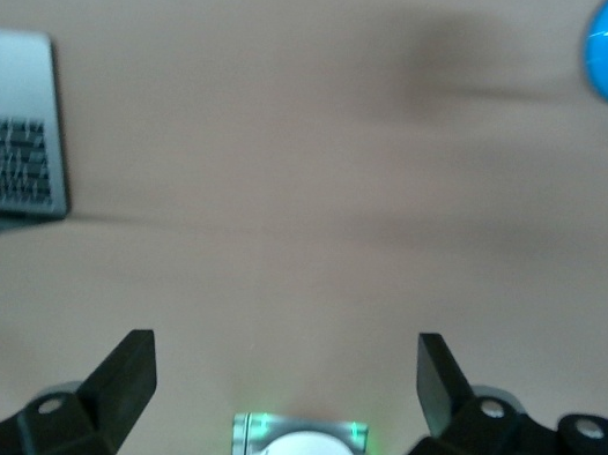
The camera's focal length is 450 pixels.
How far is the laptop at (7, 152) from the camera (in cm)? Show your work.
True size ≈ 23.3 cm
Edge pixels: (7, 30), (7, 229)
Size in pixels = 229 - 30 = 199 px
Distance from the camera = focal length × true size / size in pixels = 450 × 23.3 / 199 = 52.7 cm
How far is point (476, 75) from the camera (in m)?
0.484
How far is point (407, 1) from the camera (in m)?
0.460
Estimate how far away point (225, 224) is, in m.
0.540
